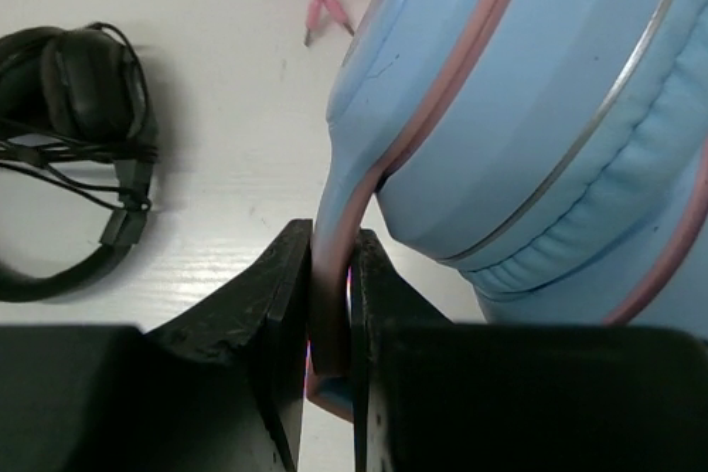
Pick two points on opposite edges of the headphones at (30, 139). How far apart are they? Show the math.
Physical span ≈ 16.9 cm
Edges: (16, 33), (51, 296)
Span in pixels = sqrt((51 - 16)^2 + (296 - 33)^2) = 265 px
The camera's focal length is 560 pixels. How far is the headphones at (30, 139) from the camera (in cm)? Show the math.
Distance = focal length * physical span / span in pixels = 560 * 16.9 / 265 = 35.7 cm
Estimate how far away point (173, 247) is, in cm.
37.9
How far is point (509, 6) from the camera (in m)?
0.09
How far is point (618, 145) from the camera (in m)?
0.09
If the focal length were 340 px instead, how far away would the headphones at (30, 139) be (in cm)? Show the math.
Distance = focal length * physical span / span in pixels = 340 * 16.9 / 265 = 21.7 cm
